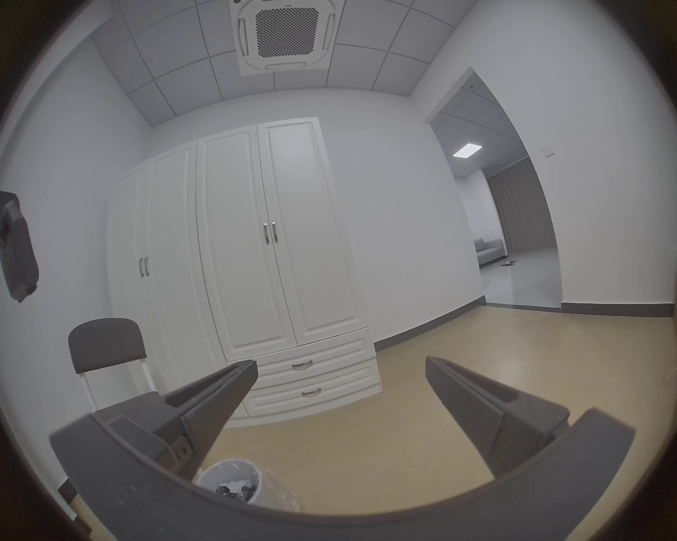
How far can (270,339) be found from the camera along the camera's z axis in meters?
0.872

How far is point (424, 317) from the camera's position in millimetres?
1670

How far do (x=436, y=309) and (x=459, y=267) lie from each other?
0.552 m

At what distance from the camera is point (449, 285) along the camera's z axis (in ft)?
5.742

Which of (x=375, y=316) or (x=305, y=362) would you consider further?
(x=375, y=316)

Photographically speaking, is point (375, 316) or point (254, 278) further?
point (375, 316)

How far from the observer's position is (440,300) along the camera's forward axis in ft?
5.632

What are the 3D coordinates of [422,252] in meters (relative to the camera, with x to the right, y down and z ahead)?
(0.823, -0.179, 1.694)

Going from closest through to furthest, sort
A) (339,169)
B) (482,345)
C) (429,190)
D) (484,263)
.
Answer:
1. (482,345)
2. (339,169)
3. (429,190)
4. (484,263)

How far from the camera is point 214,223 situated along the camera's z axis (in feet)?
2.748

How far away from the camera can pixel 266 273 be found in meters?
0.885

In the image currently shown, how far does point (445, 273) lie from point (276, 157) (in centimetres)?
181.5

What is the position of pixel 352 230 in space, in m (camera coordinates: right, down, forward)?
(0.113, -0.344, 1.546)

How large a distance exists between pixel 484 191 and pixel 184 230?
22.239 feet

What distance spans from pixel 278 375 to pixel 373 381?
1.757 feet

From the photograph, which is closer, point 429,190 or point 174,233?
point 174,233

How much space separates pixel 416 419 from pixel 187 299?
51.42 inches

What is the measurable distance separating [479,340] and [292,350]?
137.7 cm

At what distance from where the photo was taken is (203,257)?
0.819 meters

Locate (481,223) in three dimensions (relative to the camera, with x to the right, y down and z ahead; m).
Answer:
(4.410, -1.460, 4.687)

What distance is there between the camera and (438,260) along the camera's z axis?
5.687ft

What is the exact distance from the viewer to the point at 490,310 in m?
1.619

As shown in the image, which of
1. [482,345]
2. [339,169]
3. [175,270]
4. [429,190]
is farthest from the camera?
[429,190]
